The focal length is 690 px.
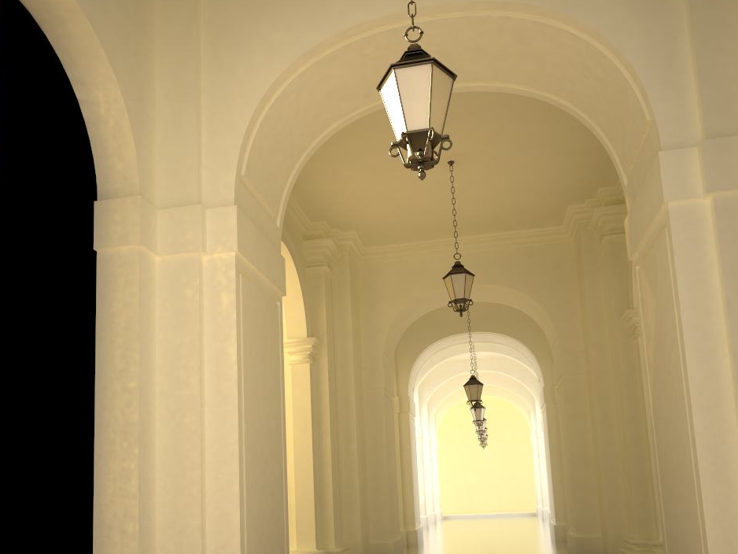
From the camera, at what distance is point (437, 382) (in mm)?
27555

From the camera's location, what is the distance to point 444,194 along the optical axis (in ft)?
41.5

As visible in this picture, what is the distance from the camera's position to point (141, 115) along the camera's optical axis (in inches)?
249

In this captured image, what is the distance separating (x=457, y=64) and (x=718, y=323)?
3.66 metres

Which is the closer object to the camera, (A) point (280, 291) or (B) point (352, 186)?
(A) point (280, 291)

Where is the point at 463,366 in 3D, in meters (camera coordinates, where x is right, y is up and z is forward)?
(3.81, -3.58, 27.57)

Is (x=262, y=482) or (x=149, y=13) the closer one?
(x=262, y=482)

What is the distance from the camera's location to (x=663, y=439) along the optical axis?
5.99m

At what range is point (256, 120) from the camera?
6.65m

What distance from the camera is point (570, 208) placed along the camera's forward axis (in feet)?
43.9

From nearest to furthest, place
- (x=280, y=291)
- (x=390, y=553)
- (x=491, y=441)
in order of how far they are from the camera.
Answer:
(x=280, y=291), (x=390, y=553), (x=491, y=441)

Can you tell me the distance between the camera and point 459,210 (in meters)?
13.3

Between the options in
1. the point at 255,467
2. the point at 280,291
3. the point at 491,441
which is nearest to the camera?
the point at 255,467

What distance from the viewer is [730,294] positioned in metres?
5.25

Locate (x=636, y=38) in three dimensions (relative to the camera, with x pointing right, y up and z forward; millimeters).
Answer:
(2191, 1920, 6102)

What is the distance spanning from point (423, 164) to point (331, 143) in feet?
21.4

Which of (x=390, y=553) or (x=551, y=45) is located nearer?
(x=551, y=45)

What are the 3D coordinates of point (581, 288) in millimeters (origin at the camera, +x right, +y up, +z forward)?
(4120, -238, 13566)

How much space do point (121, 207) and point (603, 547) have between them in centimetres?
1067

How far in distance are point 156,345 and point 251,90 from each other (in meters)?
2.49

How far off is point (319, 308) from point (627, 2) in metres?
8.02

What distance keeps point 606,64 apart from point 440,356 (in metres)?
18.2

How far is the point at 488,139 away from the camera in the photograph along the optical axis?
1087 cm
